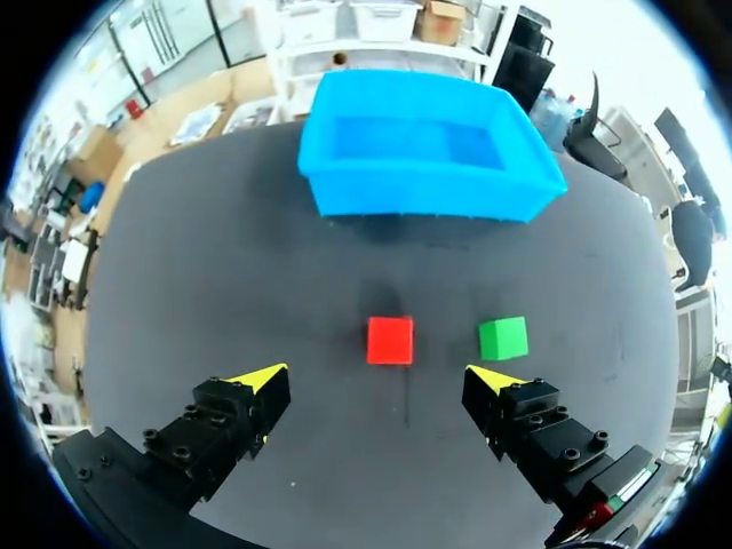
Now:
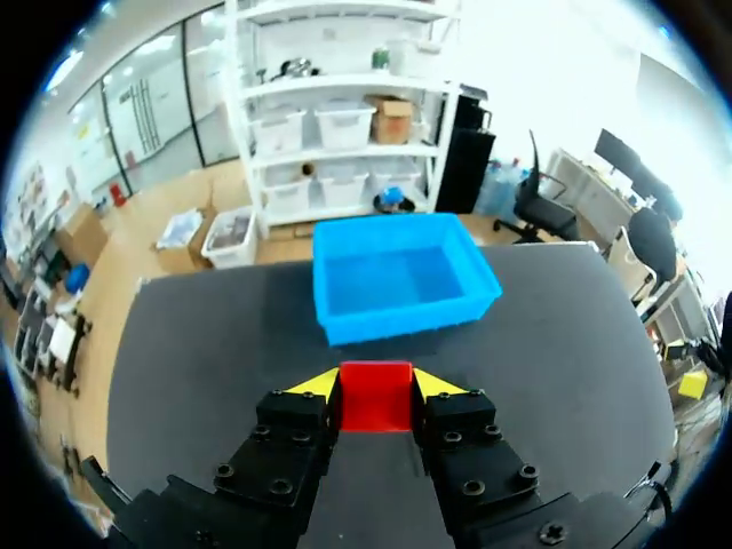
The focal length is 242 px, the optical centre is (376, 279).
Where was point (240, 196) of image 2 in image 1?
[265, 89]
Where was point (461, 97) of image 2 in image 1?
[520, 17]
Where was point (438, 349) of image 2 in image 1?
[471, 245]
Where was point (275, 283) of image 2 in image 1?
[270, 142]
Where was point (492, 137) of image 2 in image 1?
[551, 65]
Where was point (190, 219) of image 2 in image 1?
[208, 113]
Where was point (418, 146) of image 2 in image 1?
[467, 51]
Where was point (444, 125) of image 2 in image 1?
[499, 37]
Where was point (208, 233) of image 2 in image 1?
[227, 125]
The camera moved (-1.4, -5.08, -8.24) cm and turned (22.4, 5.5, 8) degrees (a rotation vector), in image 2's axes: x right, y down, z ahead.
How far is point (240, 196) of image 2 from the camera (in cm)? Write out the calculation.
In image 1: (265, 89)
Lens distortion: too large to triangulate
Estimated depth ≈ 184.0 cm
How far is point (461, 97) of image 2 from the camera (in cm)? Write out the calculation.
In image 1: (520, 17)
Lens distortion: too large to triangulate
Estimated depth ≈ 119.4 cm
